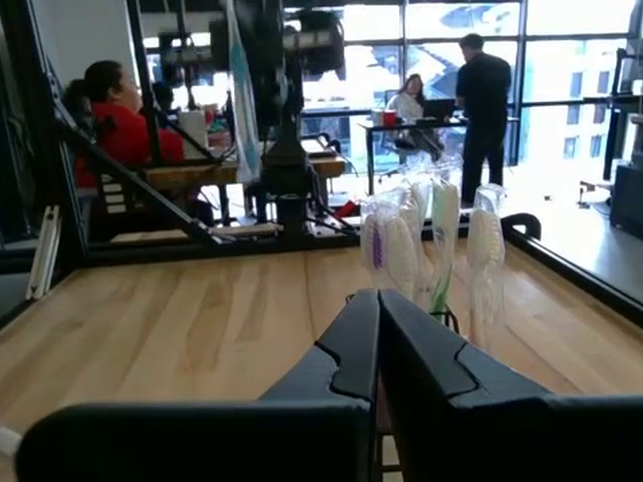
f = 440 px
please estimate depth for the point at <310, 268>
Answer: approximately 667 mm
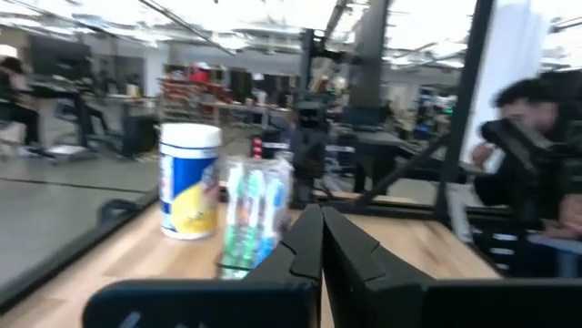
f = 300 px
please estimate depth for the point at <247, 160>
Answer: approximately 358 mm
